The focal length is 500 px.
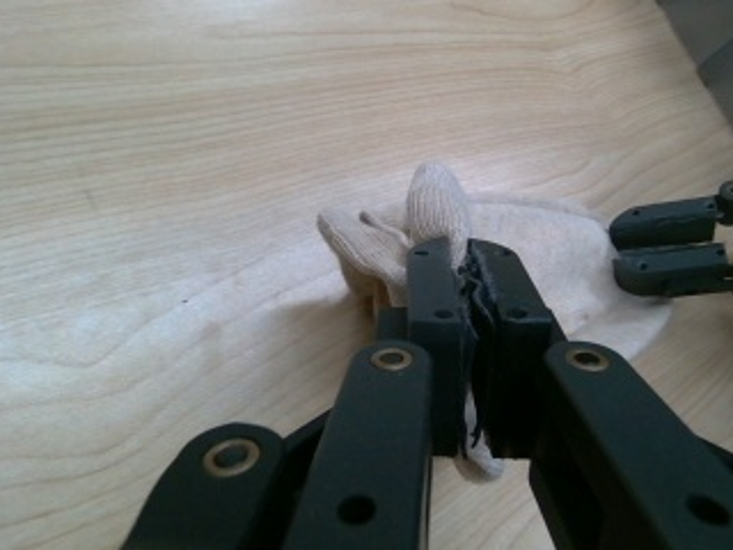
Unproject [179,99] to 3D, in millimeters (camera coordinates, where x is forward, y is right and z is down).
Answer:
(182, -66, -62)

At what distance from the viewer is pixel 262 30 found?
0.660 ft

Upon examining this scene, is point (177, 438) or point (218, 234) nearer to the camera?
point (177, 438)

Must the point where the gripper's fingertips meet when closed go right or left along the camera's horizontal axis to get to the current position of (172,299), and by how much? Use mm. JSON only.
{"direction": "left", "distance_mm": 79}

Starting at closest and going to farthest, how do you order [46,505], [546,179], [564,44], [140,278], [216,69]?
[46,505]
[140,278]
[216,69]
[546,179]
[564,44]

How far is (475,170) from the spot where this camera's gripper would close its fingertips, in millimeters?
113

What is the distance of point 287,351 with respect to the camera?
0.542 feet

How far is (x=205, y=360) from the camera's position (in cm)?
15.8

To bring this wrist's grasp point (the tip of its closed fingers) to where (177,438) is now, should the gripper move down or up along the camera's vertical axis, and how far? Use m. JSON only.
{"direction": "down", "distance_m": 0.046}

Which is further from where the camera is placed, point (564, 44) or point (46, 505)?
point (564, 44)

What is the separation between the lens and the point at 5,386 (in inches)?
5.60

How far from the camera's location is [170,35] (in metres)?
0.19

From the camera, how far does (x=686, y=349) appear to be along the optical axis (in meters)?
0.21

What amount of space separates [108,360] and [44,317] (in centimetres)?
2.2

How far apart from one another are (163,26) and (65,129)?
55 mm

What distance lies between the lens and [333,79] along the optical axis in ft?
0.67

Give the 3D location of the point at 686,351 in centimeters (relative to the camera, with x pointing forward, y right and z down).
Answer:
(21.2, 14.4, 3.5)

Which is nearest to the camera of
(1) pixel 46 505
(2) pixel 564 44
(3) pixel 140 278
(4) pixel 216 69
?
(1) pixel 46 505

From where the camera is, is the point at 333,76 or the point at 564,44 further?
the point at 564,44

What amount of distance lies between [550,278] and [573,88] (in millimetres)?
116

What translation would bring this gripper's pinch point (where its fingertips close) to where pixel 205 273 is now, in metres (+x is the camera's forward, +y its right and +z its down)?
(0.055, -0.071, -0.002)

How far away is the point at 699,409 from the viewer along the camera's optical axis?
0.672 feet

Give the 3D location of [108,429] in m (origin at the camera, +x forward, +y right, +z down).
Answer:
(0.145, -0.072, 0.043)

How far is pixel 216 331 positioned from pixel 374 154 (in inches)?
3.56

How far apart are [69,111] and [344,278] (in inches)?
4.14

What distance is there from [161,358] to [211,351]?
14 millimetres

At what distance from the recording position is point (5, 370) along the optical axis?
0.14 m
